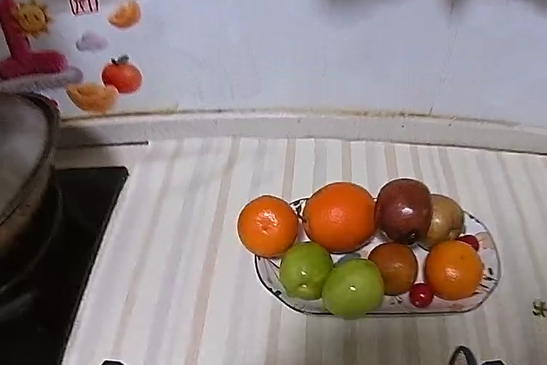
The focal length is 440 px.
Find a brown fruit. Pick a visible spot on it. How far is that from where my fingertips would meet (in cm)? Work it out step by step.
Where the fingertips would meet: at (299, 354), depth ≈ 13.1 cm
Brown fruit: at (403, 209), depth ≈ 42.6 cm
Ahead = object depth - fingertip depth = 42.6 - 13.1 = 29.5 cm
Right of the fingertips ≈ 10.1 cm
Down from the fingertips ≈ -6.3 cm
Total distance = sqrt(ahead^2 + right^2 + down^2) = sqrt(29.5^2 + 10.1^2 + (-6.3)^2) = 31.8 cm
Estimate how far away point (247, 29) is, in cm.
52.0
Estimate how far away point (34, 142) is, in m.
0.419
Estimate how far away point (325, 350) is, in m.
0.443
